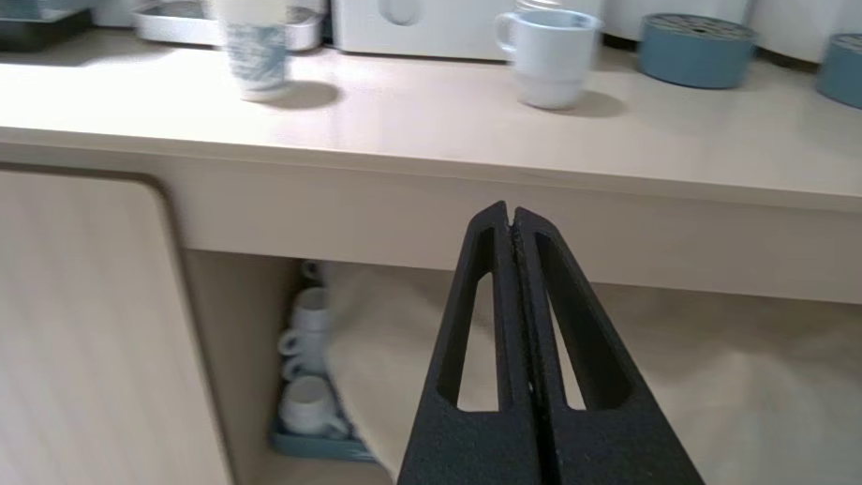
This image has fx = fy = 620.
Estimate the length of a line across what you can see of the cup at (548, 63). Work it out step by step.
Actual size ~ 9.4 cm
Endpoints: (548, 9), (548, 108)
Size in the image = 108 - 9 = 99 px
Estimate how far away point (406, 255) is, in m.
0.515
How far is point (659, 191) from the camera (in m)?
0.462
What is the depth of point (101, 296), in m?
0.542
